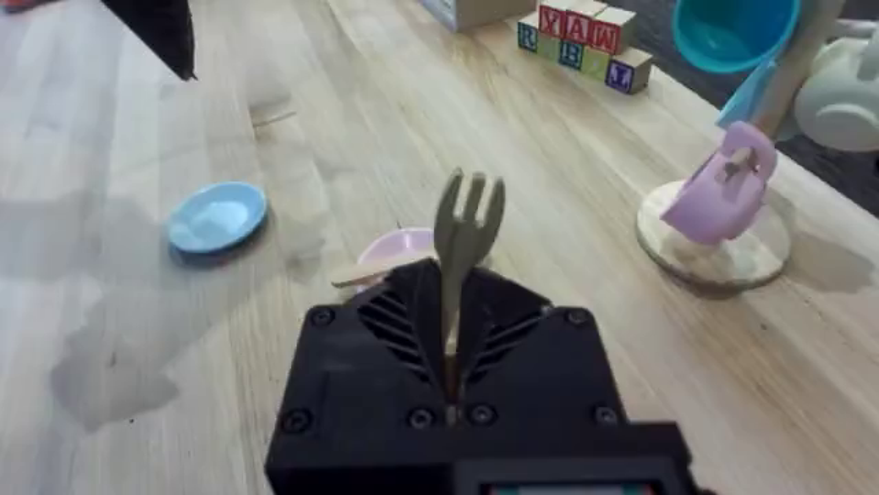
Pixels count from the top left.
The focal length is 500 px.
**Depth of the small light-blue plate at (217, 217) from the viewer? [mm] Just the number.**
411

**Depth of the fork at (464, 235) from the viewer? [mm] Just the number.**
182

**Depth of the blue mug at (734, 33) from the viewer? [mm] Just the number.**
275

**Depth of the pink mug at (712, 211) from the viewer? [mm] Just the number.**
279

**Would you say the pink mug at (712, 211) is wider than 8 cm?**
No.

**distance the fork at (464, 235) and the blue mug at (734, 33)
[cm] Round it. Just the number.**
21

